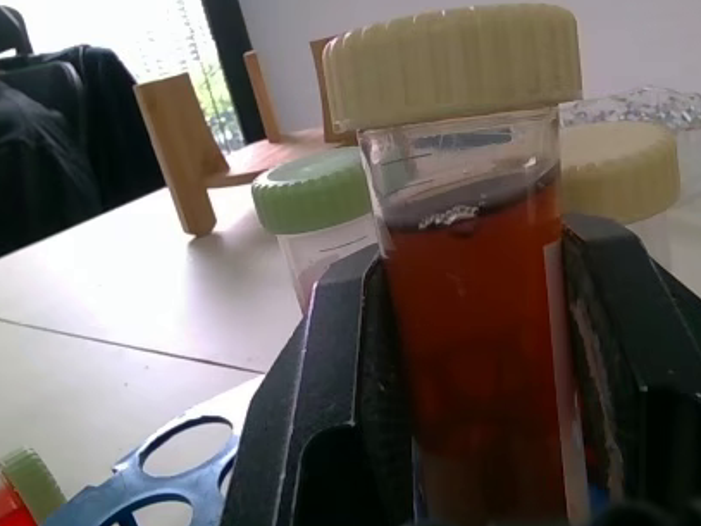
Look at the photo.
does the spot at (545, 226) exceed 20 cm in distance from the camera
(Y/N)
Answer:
N.
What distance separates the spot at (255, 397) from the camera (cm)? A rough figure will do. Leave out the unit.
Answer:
7
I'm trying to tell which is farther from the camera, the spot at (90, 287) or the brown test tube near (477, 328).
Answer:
spot at (90, 287)
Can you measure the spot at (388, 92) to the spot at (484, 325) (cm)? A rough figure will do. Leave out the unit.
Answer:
3
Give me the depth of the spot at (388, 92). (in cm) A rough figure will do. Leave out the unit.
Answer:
7
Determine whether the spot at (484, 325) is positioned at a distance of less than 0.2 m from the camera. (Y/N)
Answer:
Y.
